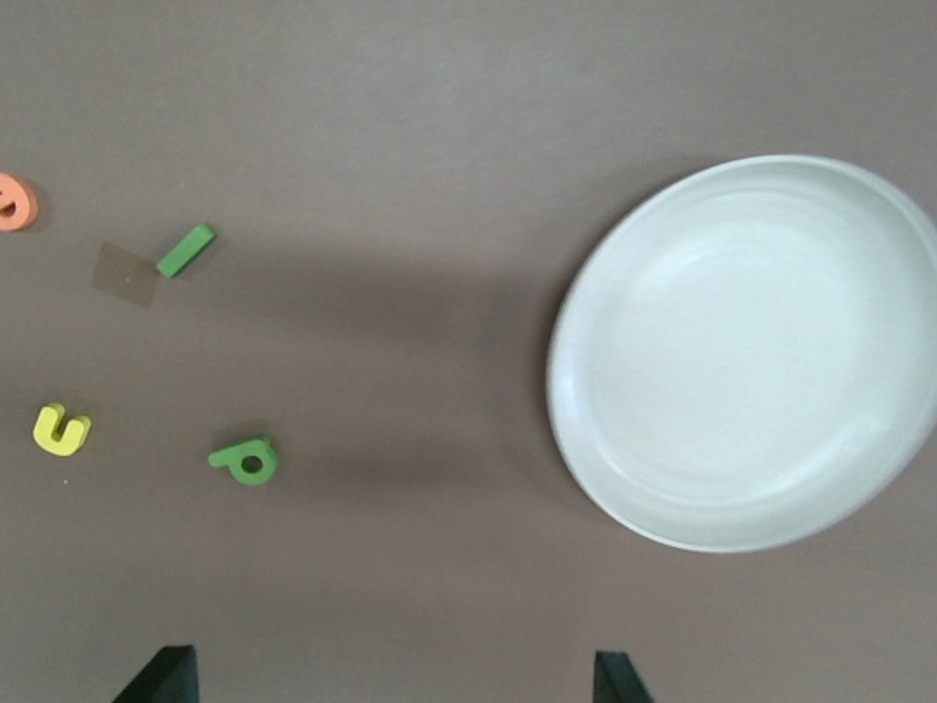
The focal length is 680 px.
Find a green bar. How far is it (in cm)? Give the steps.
Location: (200, 235)
Opposite edges: (162, 274), (209, 227)
Size in pixels = √((209 − 162)² + (274 − 227)²) = 66 px
Real size ≈ 3.3 cm
Depth = focal length × real size ÷ size in pixels = 680 × 3.3 ÷ 66 = 34.0 cm
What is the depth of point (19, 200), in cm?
31.1
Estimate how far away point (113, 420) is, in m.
0.356
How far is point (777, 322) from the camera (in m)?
0.339
